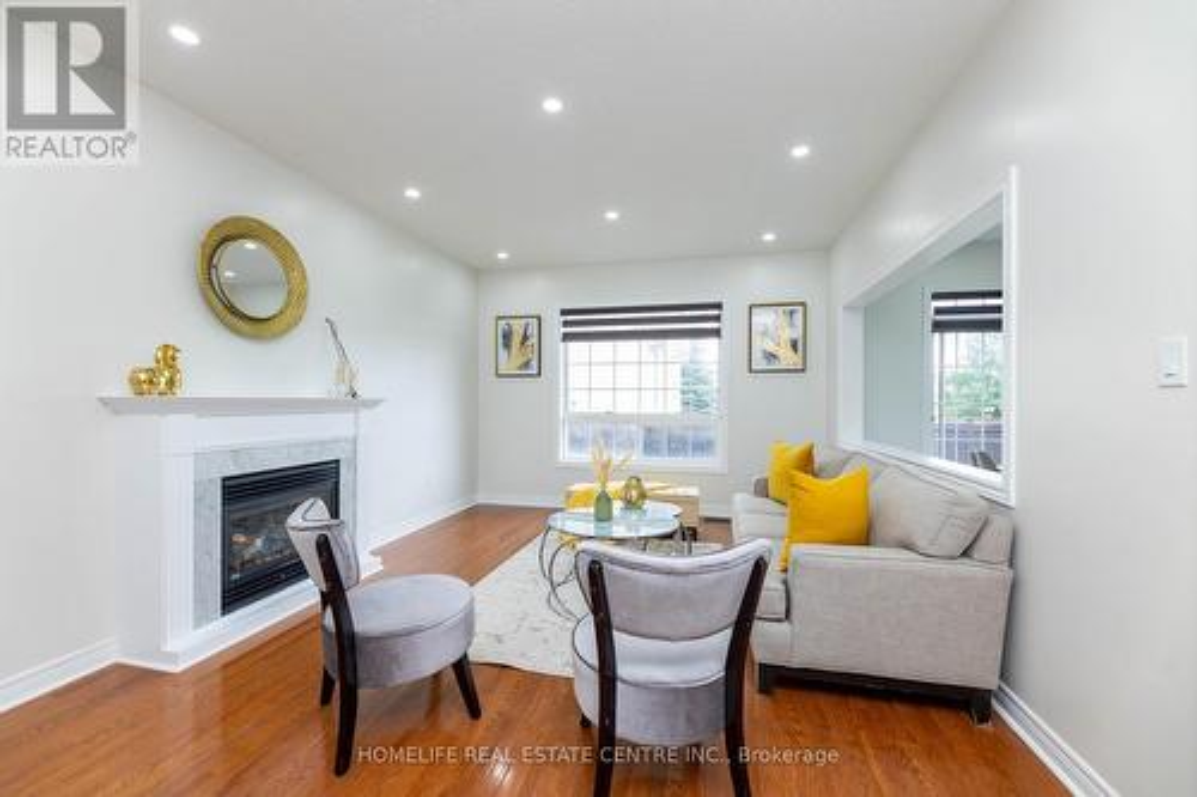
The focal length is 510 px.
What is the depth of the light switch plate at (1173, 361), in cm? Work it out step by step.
Edge pixels: (1172, 336), (1173, 387)
Real span ≈ 12.9 cm
Apparent span = √((1173 - 1172)² + (387 - 336)²) = 51 px
Distance = focal length × real span / apparent span = 510 × 12.9 / 51 = 129.0 cm
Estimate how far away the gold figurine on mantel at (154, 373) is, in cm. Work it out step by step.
Edge pixels: (128, 375), (182, 375)
Real span ≈ 26.2 cm
Apparent span = 182 - 128 = 54 px
Distance = focal length × real span / apparent span = 510 × 26.2 / 54 = 247.4 cm
